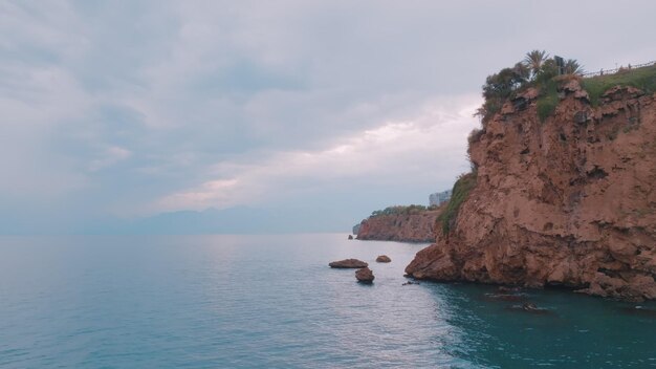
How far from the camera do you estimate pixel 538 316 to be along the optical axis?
37.5 meters

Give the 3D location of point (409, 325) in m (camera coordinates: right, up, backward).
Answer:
(6.89, -11.95, -36.84)

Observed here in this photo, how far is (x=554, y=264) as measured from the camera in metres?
49.8

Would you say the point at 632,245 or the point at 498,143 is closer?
the point at 632,245

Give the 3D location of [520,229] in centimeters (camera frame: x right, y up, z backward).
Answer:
(2263, -524, -5112)

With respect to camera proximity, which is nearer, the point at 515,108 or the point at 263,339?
the point at 263,339

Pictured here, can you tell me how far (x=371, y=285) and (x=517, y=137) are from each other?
91.1 feet

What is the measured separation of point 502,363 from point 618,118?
35.6 meters

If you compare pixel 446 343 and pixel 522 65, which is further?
pixel 522 65

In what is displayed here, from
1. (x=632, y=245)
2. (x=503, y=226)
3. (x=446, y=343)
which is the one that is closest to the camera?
(x=446, y=343)

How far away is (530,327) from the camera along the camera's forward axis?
112ft

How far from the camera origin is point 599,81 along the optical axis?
5088cm

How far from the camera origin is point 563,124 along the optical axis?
51156mm

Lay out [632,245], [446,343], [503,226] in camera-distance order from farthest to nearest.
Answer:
[503,226], [632,245], [446,343]

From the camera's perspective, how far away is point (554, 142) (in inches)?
2040

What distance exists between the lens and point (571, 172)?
50438 mm

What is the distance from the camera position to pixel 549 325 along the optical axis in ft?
113

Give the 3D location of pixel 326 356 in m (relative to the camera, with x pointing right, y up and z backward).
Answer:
(-0.10, -11.26, -28.38)

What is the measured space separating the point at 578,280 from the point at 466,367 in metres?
30.1

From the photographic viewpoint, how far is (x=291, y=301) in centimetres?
4909

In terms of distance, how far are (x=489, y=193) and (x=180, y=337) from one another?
133 feet

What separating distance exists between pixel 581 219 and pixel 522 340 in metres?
23.3

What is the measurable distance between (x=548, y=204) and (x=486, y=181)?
8.44m
